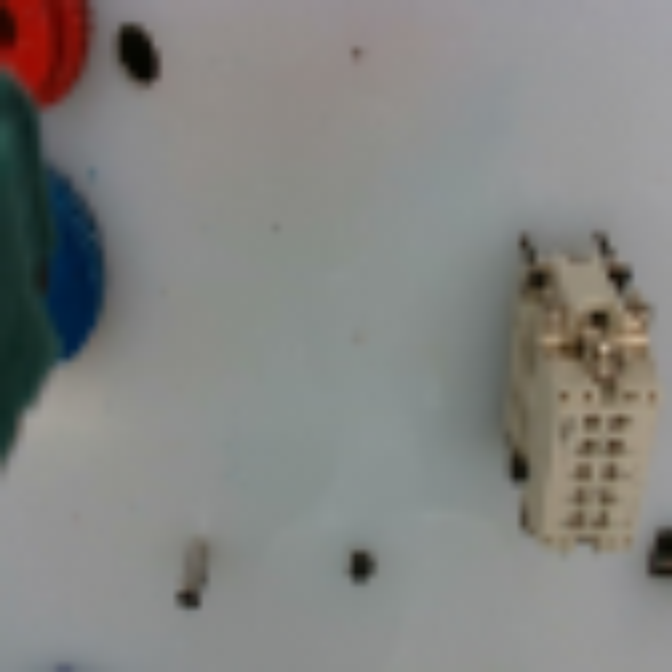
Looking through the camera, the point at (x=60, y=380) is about 34.9 cm away.
